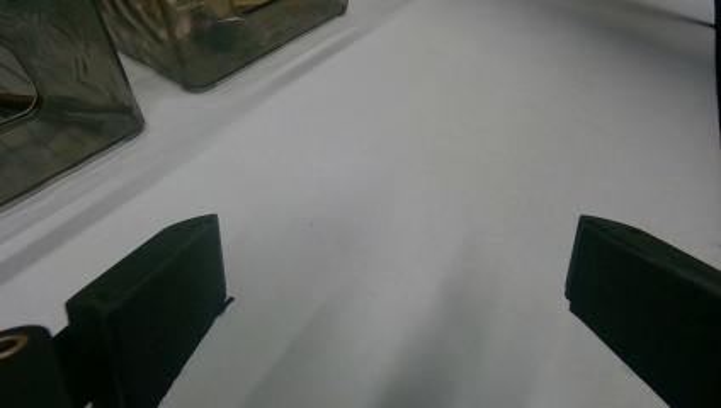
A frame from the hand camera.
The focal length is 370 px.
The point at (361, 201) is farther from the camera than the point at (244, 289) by 3 centimetres.
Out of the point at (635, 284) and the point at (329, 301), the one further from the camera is the point at (329, 301).
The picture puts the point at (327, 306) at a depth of 14 centimetres.
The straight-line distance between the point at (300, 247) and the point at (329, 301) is 3 centimetres.
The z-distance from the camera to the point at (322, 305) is 14 centimetres.
